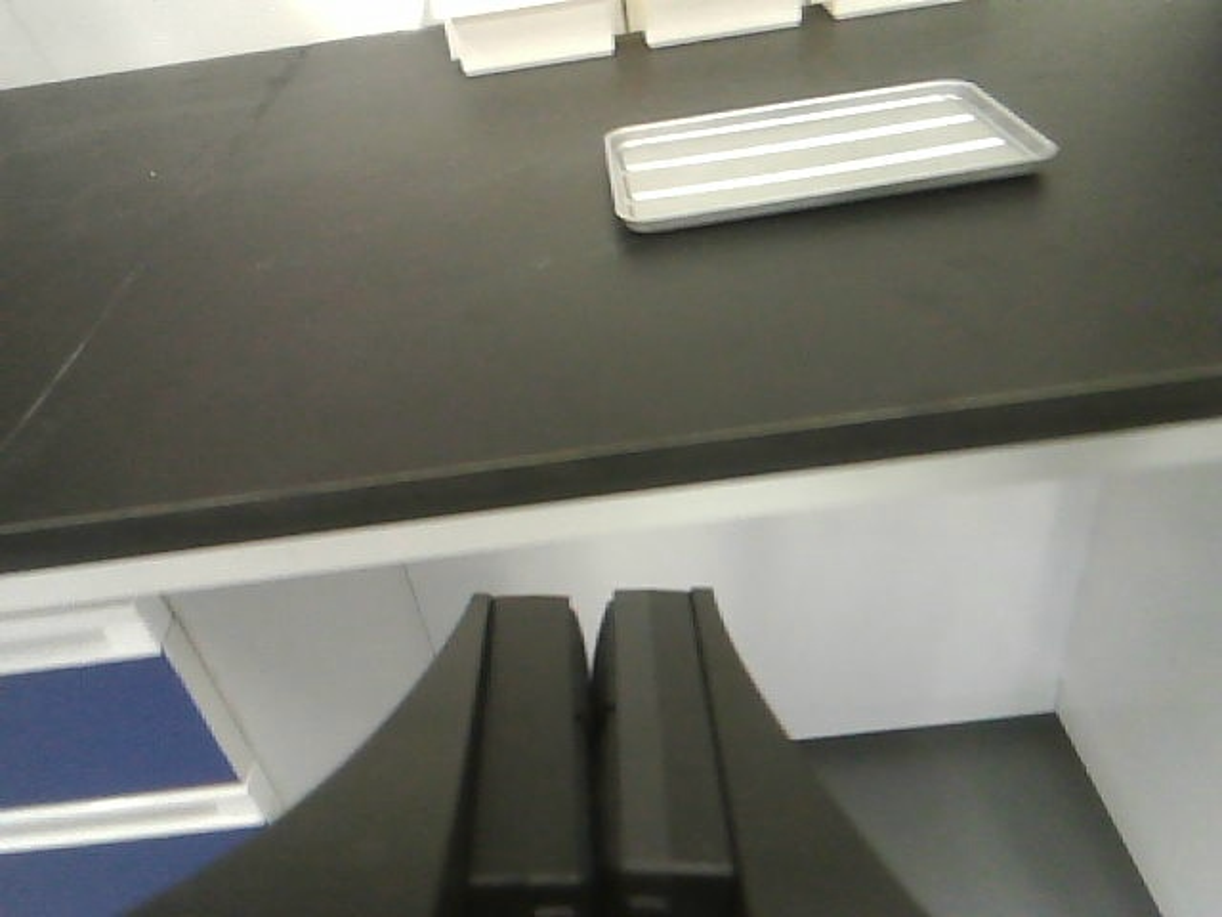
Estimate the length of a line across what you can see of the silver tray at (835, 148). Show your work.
Actual size ≈ 24.0 cm
Edges: (612, 183), (1022, 120)
Apparent size = √((1022 - 612)² + (183 - 120)²) = 415 px
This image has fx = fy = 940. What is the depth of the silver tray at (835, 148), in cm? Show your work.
Depth = focal length · actual size / apparent size = 940 · 24.0 / 415 = 54.4 cm
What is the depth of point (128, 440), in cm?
42.4
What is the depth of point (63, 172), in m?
0.758
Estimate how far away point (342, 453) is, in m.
0.394
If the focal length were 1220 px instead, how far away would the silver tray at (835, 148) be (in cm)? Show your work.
Depth = focal length · actual size / apparent size = 1220 · 24.0 / 415 = 70.6 cm
